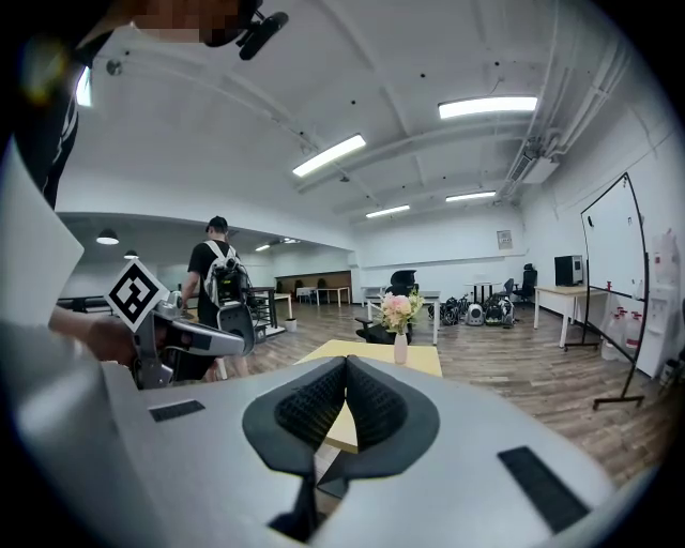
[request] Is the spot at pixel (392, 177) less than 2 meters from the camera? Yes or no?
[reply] no
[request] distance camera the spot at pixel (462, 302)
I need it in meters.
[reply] The range from the camera to the spot at pixel (462, 302) is 3.554 meters.
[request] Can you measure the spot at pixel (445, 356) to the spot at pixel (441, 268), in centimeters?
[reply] The actual distance between the spot at pixel (445, 356) and the spot at pixel (441, 268) is close to 362.6 centimeters.
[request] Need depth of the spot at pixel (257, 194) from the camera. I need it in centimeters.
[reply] Looking through the camera, the spot at pixel (257, 194) is about 284.5 centimeters away.
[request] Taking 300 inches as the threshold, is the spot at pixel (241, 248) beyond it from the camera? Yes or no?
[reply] no
